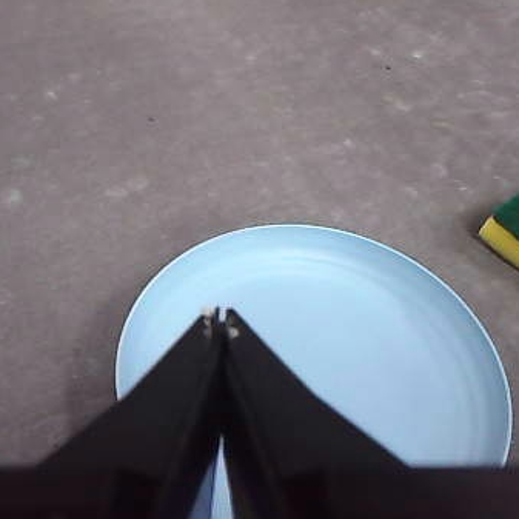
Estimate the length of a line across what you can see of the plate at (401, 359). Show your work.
Real size ≈ 20.3 cm
Opposite edges: (140, 292), (506, 377)
Apparent size = √((506 - 140)² + (377 - 292)²) = 376 px
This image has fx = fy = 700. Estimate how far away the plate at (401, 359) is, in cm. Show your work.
Depth = focal length · real size / apparent size = 700 · 20.3 / 376 = 37.8 cm
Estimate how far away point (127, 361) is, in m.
0.367
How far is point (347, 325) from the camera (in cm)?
40.8
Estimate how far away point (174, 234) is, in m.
0.465
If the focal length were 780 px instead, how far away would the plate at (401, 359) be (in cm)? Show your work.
Depth = focal length · real size / apparent size = 780 · 20.3 / 376 = 42.1 cm
